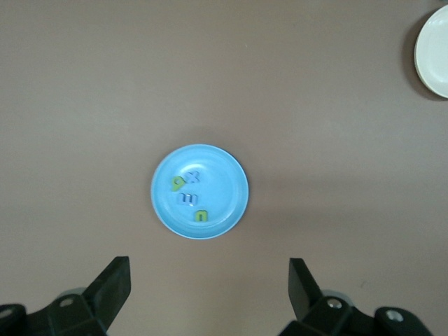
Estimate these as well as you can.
[request] What offset, measured in the gripper's frame, separates the fingertips from the blue plate at (227, 175) (m)?
[reply] 0.013 metres to the right, then 0.016 metres up, then 0.420 metres forward
